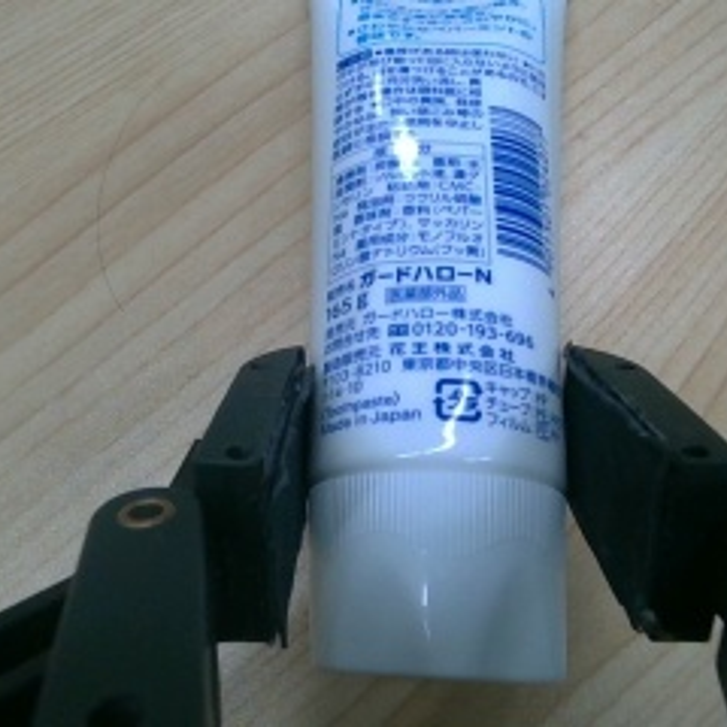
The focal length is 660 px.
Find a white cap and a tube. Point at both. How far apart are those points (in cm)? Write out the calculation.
White cap: pixel (440, 543), depth: about 7.4 cm
Tube: pixel (434, 468), depth: about 7.6 cm
Offset in the image plane: about 0.8 cm
Depth offset = 7.6 - 7.4 = 0.2 cm
Total distance = sqrt(offset in the image plane^2 + depth offset^2) = sqrt(0.8^2 + 0.2^2) = 0.8 cm
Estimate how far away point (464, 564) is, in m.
0.074
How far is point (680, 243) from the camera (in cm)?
13.6
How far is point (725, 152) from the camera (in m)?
0.142
